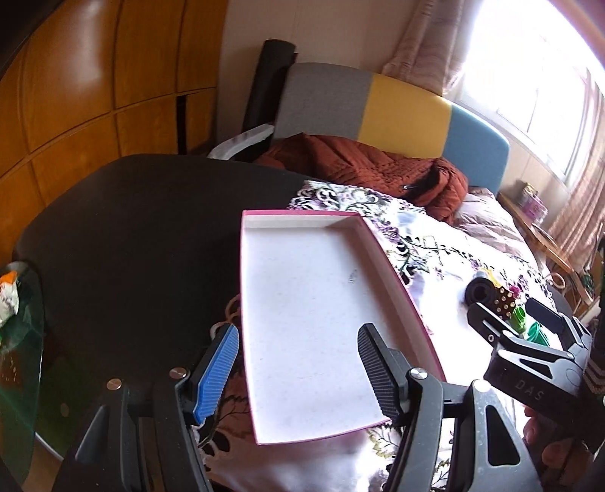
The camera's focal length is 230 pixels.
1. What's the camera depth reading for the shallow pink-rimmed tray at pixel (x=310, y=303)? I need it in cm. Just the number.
26.1
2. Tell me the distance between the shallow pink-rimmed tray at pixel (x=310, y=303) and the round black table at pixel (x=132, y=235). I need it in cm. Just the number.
30.4
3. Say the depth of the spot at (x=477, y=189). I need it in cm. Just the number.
82.7
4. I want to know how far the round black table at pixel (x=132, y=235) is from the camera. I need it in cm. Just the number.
30.9
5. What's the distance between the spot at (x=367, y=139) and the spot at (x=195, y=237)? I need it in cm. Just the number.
84.6
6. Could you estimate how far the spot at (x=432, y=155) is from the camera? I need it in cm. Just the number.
84.8
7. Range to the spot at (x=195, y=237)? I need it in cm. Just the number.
32.4
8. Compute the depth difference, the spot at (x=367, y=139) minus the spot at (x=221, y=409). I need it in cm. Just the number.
73.9
